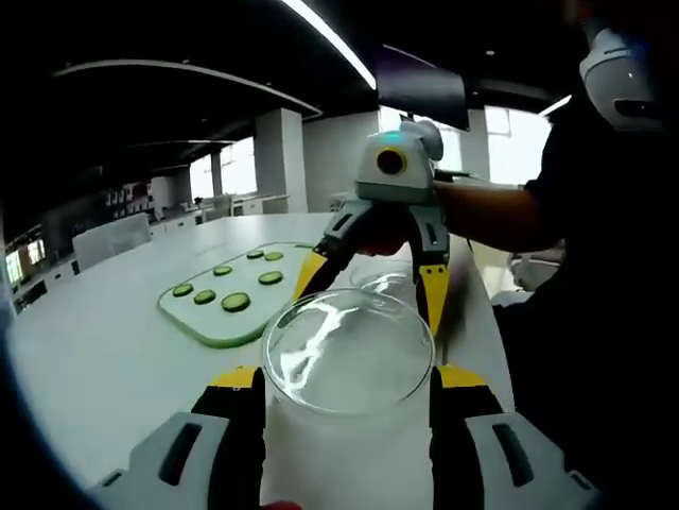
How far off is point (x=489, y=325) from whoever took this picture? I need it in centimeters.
I'd say 16.9 cm.
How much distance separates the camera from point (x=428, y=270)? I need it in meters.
Estimated at 0.159 m.
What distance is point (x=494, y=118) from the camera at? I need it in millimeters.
About 3237 mm.
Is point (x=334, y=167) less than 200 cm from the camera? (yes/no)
no
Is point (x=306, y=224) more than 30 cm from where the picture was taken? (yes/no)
yes
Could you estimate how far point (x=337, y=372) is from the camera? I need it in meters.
0.127 m from the camera.
